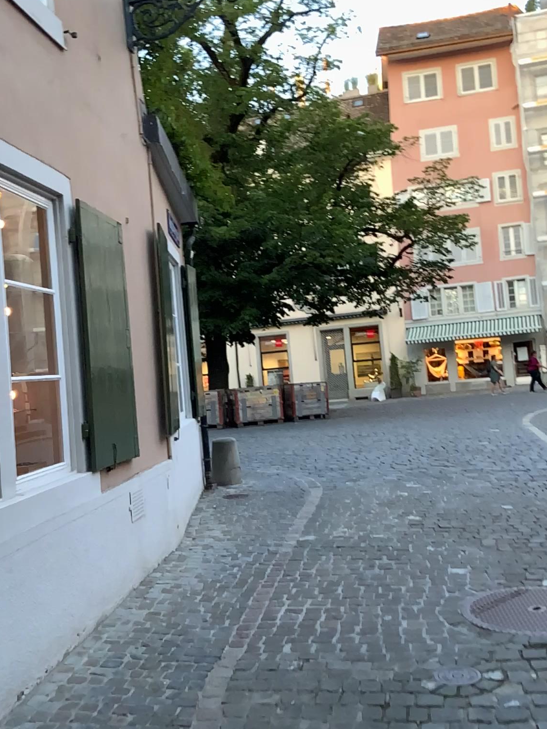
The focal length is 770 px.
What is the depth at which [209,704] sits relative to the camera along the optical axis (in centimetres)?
311

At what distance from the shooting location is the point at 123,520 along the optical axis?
4.59 m

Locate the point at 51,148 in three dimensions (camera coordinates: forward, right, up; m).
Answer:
(3.96, -1.17, 1.13)

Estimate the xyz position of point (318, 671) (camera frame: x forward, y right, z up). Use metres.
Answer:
(3.31, 0.19, -1.30)

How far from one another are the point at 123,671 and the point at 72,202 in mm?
2405

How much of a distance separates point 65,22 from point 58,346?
1.88 meters

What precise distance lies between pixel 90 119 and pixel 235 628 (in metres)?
3.06

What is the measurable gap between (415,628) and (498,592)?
1.99 feet

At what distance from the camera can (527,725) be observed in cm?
273

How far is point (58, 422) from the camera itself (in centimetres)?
393

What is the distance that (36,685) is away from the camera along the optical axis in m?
3.27

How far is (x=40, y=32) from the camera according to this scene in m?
3.91

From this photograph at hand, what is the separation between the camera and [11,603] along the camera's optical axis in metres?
3.15

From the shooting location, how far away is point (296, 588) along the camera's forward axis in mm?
4412

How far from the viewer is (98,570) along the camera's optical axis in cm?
415

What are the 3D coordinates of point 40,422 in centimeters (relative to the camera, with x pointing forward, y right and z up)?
(375, -114, -28)
